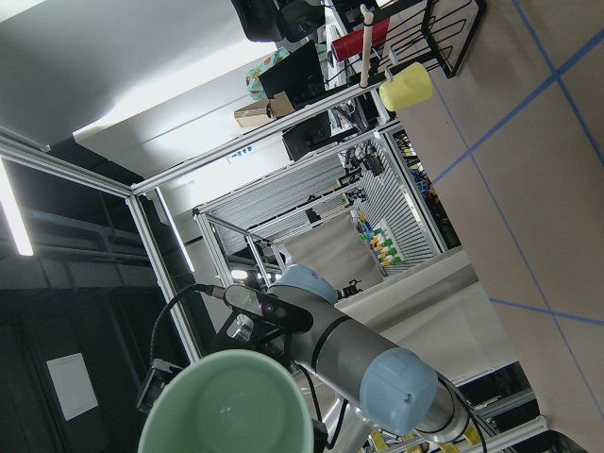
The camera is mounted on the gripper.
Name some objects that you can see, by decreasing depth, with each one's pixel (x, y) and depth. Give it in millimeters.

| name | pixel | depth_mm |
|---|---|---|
| black wire dish rack | [434, 34] | 900 |
| yellow cup | [413, 85] | 833 |

